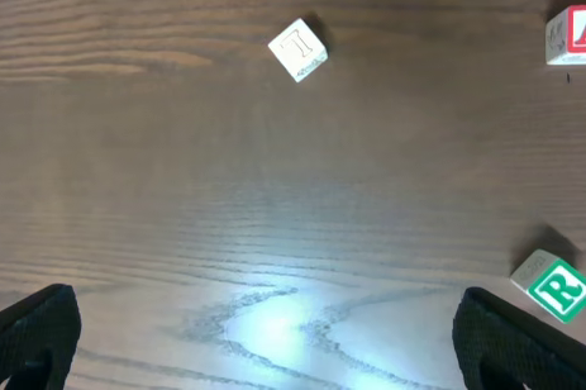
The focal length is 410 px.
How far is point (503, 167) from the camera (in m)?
0.287
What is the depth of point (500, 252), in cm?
28.7
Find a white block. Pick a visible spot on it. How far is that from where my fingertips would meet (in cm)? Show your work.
Where the fingertips would meet: at (258, 307), depth ≈ 9.5 cm
White block: at (584, 31), depth ≈ 24.8 cm
Ahead = object depth - fingertip depth = 24.8 - 9.5 = 15.3 cm
Right of the fingertips ≈ 19.7 cm
Down from the fingertips ≈ -11.4 cm
Distance = √(ahead² + right² + down²) = √(15.3² + 19.7² + (-11.4)²) = 27.4 cm
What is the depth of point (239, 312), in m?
0.327
